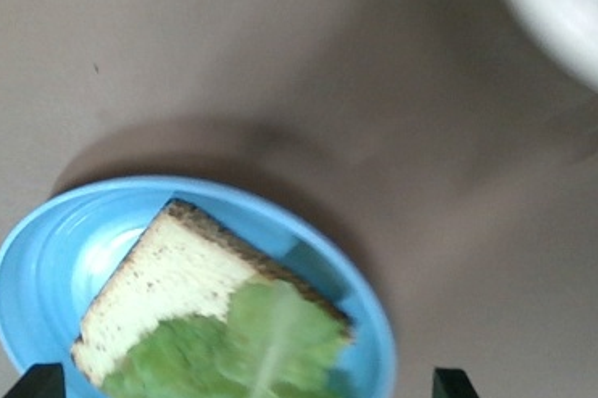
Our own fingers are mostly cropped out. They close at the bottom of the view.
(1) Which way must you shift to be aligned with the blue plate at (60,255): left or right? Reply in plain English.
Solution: The blue plate at (60,255) lies to the gripper's left.
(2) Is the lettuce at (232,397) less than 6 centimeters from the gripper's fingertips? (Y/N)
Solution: N
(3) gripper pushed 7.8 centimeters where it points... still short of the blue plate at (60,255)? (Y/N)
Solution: Y
